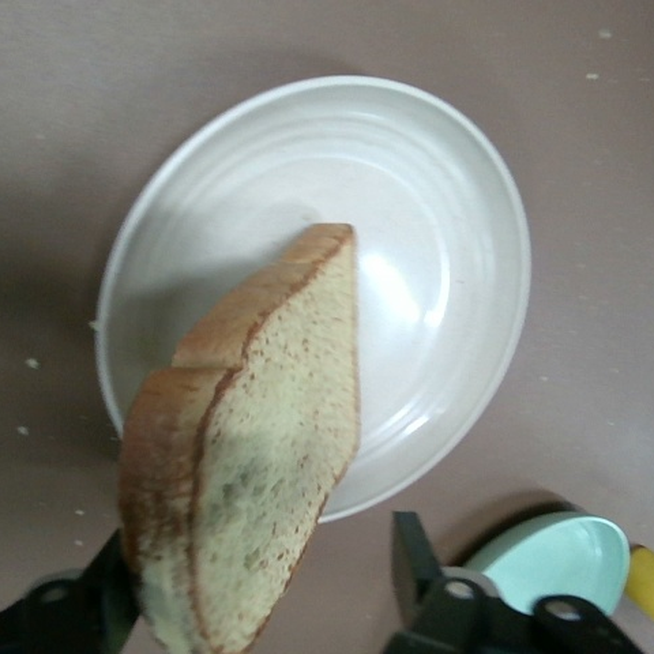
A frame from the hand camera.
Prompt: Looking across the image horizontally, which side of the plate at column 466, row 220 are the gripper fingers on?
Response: left

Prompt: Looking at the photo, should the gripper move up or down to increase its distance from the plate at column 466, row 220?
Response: down

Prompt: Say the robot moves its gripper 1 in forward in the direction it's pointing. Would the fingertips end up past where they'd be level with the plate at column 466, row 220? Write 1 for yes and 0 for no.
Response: 0

